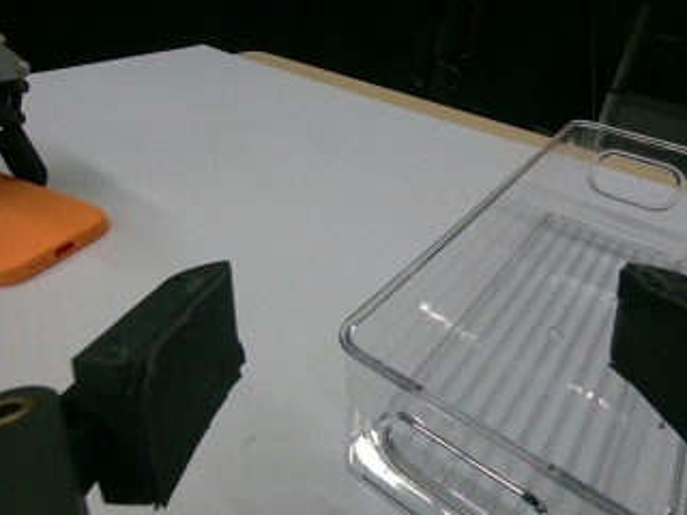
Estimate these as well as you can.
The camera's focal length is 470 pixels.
Camera distance of the surface at (265, 144), in centimetres?
42.7cm
Camera distance of the surface at (275, 149), in centimetres?
42.0cm
Camera distance of the surface at (658, 80), in centimetres?
147.3cm
Camera distance of the surface at (299, 114), in centimetres?
48.9cm
Camera distance of the surface at (340, 80), in centimetres?
65.2cm
Camera distance of the surface at (114, 215), in centimetres?
33.0cm
The surface at (658, 80) to the surface at (340, 80), how far, in centimetres?
138.7cm
